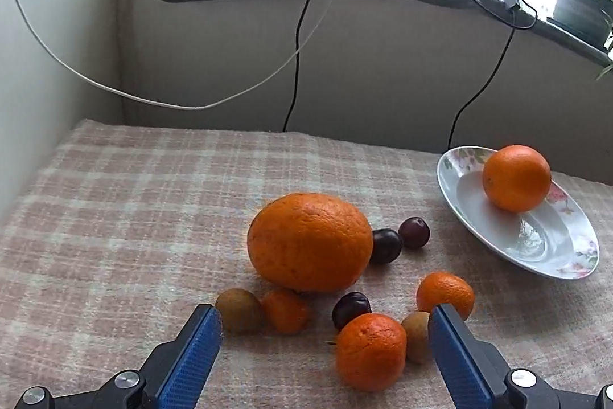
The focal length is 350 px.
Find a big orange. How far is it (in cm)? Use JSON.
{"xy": [308, 240], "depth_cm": 17.4}
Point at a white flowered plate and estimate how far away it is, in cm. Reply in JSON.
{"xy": [551, 240], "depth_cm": 28.9}
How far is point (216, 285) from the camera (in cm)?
20.7
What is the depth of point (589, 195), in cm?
40.2
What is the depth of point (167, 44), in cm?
38.9
